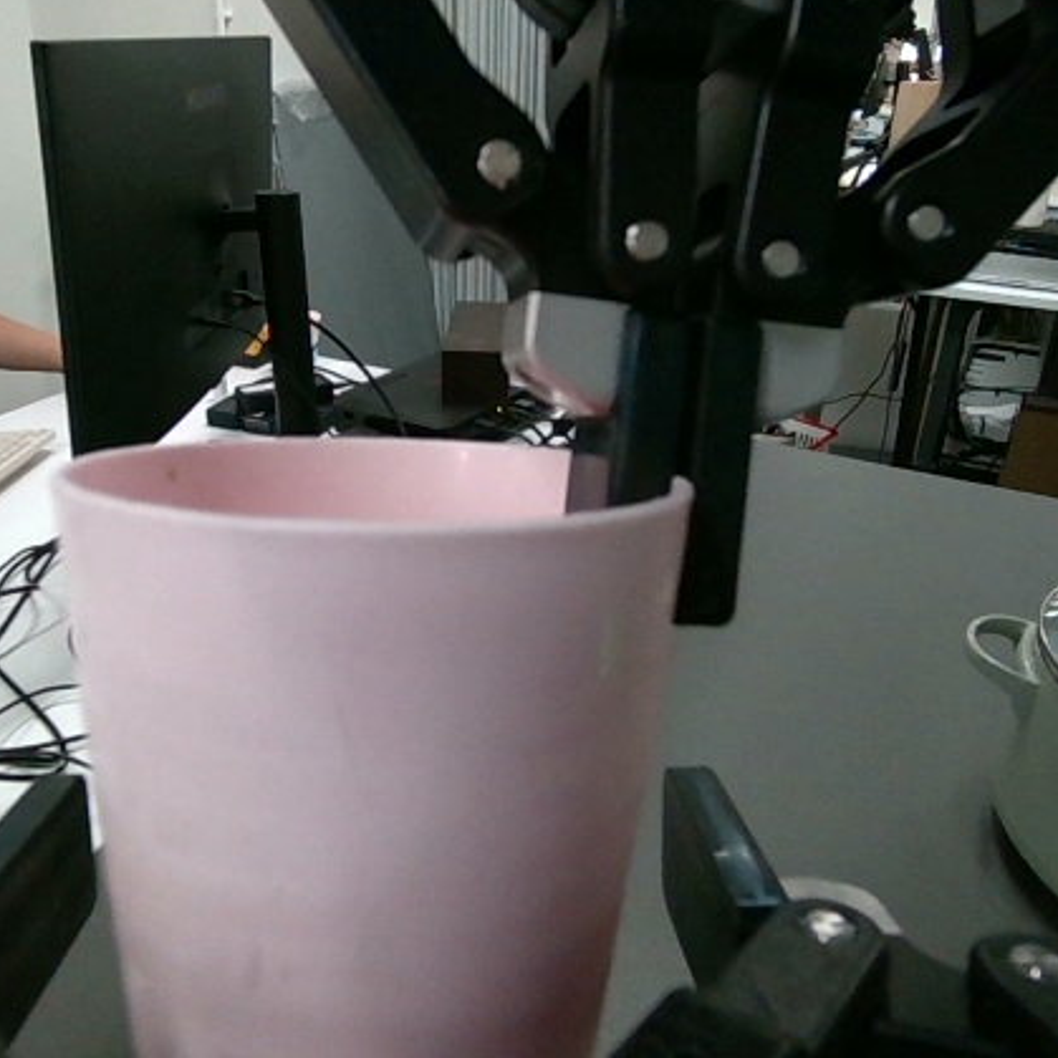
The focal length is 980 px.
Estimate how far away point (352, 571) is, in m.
0.10
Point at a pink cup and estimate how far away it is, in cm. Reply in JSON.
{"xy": [374, 672], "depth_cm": 10.6}
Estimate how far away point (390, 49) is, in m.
0.13
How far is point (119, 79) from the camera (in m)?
0.71
